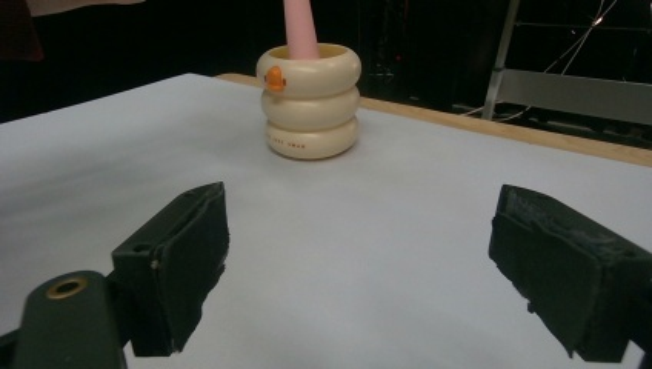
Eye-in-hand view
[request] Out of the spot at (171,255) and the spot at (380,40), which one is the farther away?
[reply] The spot at (380,40)
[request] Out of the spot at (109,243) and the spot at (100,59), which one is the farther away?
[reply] The spot at (100,59)
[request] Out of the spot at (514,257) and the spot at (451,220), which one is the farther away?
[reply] The spot at (451,220)
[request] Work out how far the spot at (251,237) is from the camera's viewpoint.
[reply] 249 mm
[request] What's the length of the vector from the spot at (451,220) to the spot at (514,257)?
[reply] 186 mm
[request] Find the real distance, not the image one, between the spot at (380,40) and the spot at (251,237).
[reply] 1714 mm
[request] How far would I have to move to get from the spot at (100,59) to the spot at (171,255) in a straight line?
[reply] 781 mm
